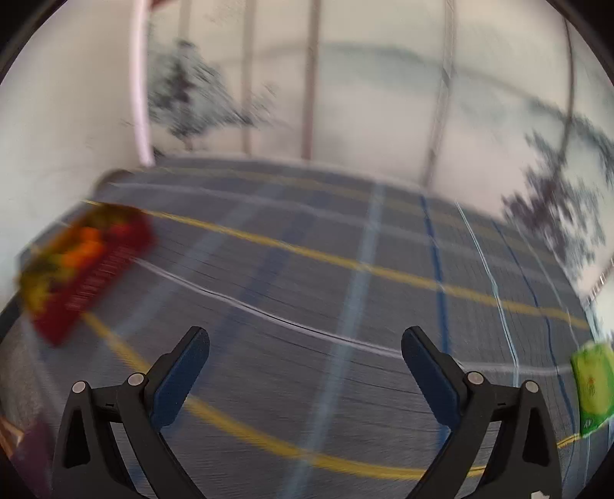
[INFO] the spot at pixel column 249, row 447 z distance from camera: 12.9 centimeters
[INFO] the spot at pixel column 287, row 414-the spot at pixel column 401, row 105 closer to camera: The spot at pixel column 287, row 414
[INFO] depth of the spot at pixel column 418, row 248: 32.7 centimeters
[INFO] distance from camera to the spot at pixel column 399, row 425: 14.4 centimeters
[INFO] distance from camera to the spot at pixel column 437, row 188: 77.1 centimeters
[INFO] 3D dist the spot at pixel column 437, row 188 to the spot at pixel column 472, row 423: 91.7 centimeters
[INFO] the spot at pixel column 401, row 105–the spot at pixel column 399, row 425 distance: 89.2 centimeters
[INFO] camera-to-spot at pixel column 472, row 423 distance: 4.1 centimeters
